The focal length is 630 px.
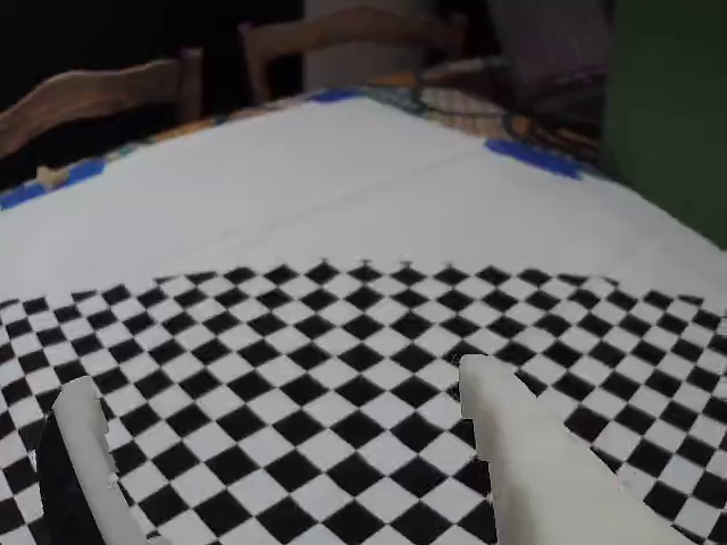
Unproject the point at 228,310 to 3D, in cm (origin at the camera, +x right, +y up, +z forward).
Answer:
(-10.9, -2.6, 36.8)

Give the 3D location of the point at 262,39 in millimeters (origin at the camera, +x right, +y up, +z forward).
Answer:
(-220, 347, 867)

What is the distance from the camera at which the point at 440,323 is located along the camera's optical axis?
36.5 cm

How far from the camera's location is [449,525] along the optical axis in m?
0.241

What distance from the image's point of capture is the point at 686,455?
0.270m

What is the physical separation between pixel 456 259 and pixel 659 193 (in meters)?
0.217

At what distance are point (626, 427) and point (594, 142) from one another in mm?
433

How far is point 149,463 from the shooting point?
0.256 m

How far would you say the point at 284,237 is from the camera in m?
0.448

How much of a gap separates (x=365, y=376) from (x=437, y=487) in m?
0.082

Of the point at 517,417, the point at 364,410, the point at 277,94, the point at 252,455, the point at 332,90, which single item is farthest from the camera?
the point at 277,94

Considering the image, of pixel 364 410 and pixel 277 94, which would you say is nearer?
pixel 364 410

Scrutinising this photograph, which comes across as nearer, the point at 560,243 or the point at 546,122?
the point at 560,243

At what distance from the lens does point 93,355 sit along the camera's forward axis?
1.052 ft

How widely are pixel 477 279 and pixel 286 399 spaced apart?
0.160 meters

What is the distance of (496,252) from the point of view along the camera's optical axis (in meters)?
0.439

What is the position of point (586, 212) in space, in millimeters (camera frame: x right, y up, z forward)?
(149, 46, 501)

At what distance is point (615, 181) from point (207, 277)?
1.254 feet

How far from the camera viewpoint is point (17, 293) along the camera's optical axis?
365 millimetres

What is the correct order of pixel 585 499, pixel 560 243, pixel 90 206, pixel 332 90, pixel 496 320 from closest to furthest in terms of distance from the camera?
pixel 585 499
pixel 496 320
pixel 560 243
pixel 90 206
pixel 332 90

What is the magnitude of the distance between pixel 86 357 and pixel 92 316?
1.73 inches

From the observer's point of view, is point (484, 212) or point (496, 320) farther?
point (484, 212)

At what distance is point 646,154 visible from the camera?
0.516 metres
